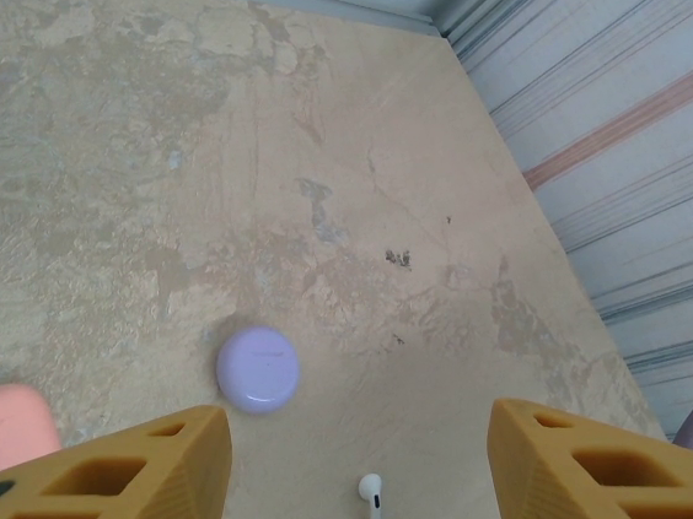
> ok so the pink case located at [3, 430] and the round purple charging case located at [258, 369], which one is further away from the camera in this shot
round purple charging case
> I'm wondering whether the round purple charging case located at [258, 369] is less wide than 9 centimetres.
Yep.
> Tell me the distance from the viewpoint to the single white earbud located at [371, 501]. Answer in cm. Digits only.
28.9
